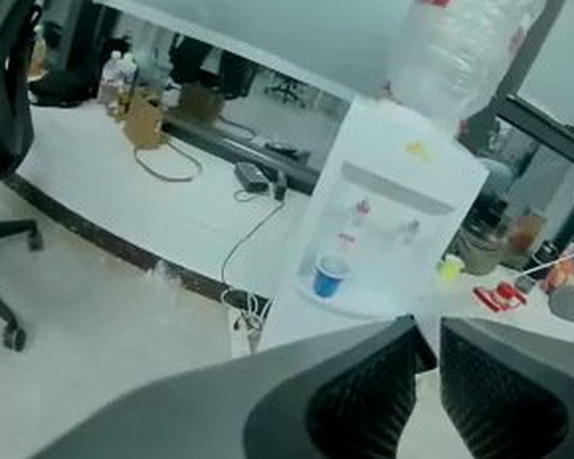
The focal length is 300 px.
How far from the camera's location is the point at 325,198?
575mm

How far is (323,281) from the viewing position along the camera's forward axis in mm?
634

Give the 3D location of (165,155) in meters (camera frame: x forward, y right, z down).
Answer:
(1.102, -0.436, -0.244)

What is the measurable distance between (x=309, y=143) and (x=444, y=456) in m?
1.256

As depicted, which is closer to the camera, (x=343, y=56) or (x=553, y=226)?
(x=343, y=56)

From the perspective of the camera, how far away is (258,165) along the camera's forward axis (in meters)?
1.244

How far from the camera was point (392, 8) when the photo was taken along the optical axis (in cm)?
85.7

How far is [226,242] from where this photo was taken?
1038 mm

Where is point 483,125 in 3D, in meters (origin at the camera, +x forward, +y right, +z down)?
(0.889, 0.702, -0.384)

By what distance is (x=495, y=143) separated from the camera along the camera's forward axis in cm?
97.2

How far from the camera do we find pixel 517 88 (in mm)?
802

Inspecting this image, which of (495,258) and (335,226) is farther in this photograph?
(495,258)

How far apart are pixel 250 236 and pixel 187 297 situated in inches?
13.93

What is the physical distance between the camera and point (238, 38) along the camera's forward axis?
1.063 metres

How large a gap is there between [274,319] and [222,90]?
0.971m

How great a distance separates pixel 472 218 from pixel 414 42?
965 millimetres

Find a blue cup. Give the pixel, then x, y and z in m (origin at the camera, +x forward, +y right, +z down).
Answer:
(331, 270), at (0.638, 0.089, 0.086)

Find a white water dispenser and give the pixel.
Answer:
(392, 196)

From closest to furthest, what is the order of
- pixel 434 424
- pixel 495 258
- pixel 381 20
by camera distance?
1. pixel 434 424
2. pixel 381 20
3. pixel 495 258
